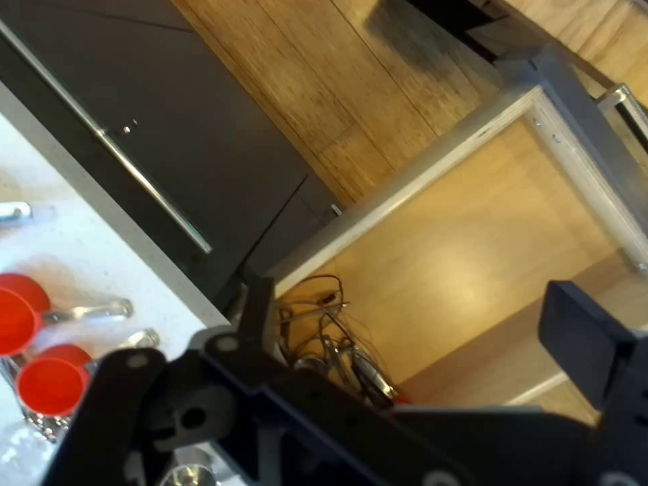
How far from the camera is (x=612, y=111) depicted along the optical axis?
42.9cm

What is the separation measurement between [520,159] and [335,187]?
883mm

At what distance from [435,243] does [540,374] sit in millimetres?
179

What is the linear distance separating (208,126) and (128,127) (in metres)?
0.281

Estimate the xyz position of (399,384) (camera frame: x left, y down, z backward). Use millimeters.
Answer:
(-95, 180, -630)

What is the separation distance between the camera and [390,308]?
1.960 ft

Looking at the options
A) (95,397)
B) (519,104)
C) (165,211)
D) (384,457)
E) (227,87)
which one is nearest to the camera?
(384,457)

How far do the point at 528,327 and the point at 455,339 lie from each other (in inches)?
3.25

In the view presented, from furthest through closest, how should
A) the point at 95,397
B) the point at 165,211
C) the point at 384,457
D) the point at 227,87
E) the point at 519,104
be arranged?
the point at 227,87
the point at 165,211
the point at 519,104
the point at 95,397
the point at 384,457

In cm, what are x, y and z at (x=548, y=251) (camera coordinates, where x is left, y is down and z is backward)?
(-24.5, 0.9, -54.7)

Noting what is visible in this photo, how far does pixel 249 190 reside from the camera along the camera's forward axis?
32.50 inches

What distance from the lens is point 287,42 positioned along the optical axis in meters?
1.277

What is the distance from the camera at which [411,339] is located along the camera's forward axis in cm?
60.6

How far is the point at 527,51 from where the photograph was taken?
420 millimetres

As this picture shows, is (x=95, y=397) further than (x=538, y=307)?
No

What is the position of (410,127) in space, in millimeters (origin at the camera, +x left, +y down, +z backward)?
(-228, -306, -1312)

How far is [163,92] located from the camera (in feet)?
2.534

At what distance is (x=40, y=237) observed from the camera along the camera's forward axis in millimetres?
455

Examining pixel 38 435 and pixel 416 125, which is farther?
pixel 416 125

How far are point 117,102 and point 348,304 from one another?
37.7 centimetres

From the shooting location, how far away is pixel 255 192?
84.2 centimetres

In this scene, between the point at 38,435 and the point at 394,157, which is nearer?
the point at 38,435

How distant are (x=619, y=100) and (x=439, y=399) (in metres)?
0.388
